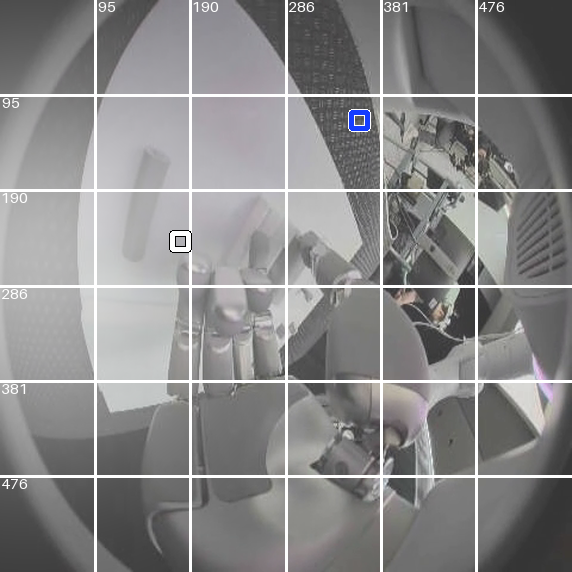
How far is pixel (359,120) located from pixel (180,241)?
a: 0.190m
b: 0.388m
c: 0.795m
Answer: a
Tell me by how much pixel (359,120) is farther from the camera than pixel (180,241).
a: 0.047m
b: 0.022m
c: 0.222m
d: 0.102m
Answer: b
